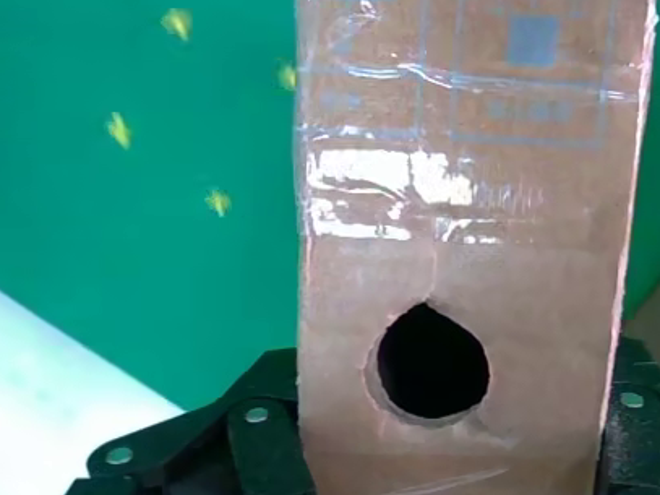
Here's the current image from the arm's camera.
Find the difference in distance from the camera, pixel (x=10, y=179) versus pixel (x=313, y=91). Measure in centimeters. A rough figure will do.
26 cm

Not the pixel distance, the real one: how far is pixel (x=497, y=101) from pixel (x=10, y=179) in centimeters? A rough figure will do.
32 cm

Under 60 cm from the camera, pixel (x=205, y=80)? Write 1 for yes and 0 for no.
1

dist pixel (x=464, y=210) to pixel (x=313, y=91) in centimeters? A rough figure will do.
3 cm

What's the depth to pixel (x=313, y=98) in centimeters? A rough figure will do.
10 cm

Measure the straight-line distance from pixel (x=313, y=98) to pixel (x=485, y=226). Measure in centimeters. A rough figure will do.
3 cm

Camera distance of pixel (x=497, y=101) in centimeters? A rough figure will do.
10 cm

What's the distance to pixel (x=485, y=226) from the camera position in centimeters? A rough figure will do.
10 cm

